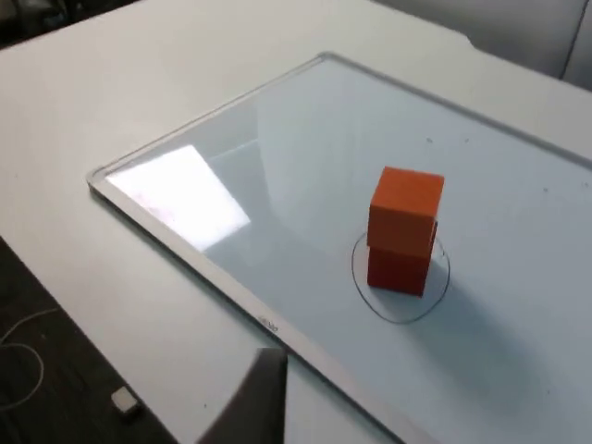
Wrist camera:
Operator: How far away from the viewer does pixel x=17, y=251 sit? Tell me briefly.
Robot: Somewhere near 54.5 centimetres.
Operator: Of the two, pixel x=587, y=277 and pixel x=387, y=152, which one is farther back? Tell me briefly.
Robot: My answer is pixel x=387, y=152.
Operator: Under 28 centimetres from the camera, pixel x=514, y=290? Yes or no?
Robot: No.
